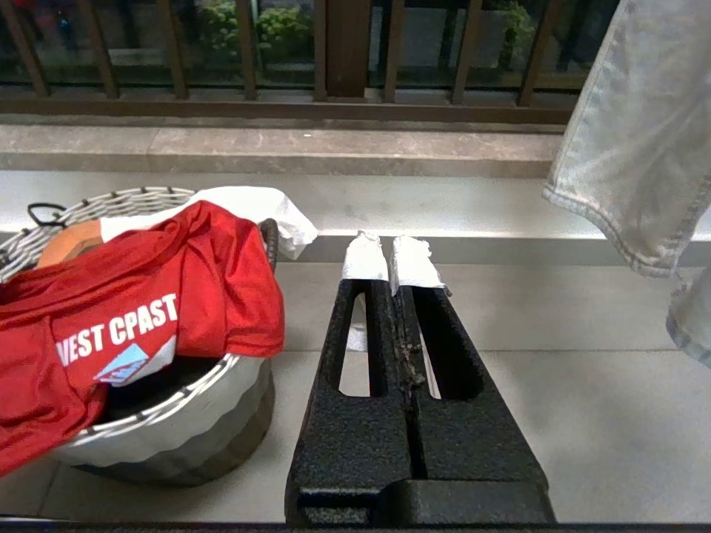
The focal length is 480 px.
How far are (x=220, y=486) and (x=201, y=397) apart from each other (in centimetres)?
30.2

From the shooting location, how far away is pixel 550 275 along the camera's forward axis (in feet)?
3.282

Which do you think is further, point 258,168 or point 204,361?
point 258,168

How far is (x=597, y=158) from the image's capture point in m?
0.494

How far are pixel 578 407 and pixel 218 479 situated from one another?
22.92 inches

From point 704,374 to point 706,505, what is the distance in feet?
0.774

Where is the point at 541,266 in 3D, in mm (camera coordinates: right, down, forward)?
(391, 1, 1017)

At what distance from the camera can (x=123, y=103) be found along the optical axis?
2.877 feet

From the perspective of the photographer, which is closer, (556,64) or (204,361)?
(204,361)

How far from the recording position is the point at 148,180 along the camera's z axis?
905 millimetres

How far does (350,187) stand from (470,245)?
0.932 feet

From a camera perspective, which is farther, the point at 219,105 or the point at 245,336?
the point at 219,105

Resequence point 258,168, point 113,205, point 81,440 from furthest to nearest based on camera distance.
point 258,168
point 113,205
point 81,440

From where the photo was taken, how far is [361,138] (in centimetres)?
89.3

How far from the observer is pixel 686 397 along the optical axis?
807mm

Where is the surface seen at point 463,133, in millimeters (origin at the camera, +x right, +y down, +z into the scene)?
(204, -250, 909)

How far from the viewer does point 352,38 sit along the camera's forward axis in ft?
2.757

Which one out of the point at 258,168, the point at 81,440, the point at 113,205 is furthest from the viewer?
the point at 258,168

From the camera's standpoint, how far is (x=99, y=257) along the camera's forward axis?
51.4 cm

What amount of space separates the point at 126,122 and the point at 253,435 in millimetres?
626

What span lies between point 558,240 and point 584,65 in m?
0.336

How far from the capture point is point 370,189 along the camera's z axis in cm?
93.6

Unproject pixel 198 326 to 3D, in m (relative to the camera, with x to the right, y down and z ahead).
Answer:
(-0.147, 0.057, 0.453)
